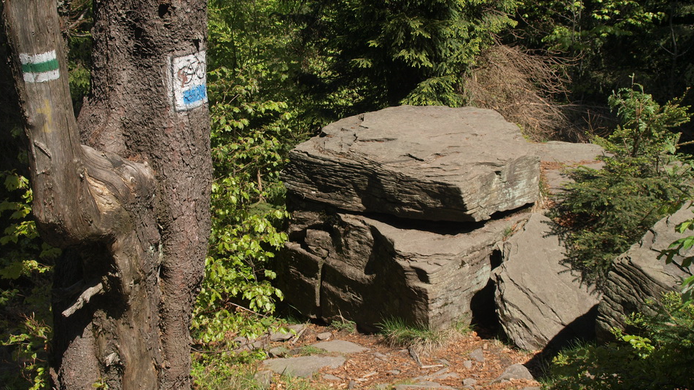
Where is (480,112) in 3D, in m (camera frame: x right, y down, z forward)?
(1.74, -1.07, 7.42)

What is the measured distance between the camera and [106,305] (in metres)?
3.51

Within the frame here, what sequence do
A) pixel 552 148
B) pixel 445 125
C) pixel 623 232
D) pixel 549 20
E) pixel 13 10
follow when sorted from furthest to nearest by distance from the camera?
pixel 549 20
pixel 552 148
pixel 445 125
pixel 623 232
pixel 13 10

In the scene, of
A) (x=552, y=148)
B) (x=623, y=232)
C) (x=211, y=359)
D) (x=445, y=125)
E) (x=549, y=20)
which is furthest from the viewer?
(x=549, y=20)

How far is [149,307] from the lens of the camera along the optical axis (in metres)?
3.70

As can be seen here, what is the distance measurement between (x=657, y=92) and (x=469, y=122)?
733cm

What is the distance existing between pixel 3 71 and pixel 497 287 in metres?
8.31

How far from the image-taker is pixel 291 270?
21.6ft

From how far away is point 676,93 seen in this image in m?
12.1

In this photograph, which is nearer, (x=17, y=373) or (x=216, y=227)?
(x=216, y=227)

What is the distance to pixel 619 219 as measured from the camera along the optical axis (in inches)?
223

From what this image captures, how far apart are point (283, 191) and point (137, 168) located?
14.4 ft

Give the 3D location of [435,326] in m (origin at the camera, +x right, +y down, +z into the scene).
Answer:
(0.86, 1.29, 5.56)

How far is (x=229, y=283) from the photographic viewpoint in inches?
191

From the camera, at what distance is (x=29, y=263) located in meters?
4.17

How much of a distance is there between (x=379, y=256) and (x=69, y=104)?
3705 mm

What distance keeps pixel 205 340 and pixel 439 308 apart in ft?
7.50

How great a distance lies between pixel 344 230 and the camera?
617cm

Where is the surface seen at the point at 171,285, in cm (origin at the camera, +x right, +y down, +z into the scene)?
(-121, 62, 387)

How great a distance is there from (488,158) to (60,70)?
14.0ft

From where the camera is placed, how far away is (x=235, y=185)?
5.28 meters

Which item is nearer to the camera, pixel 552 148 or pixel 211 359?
pixel 211 359

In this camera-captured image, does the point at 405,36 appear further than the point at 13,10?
Yes
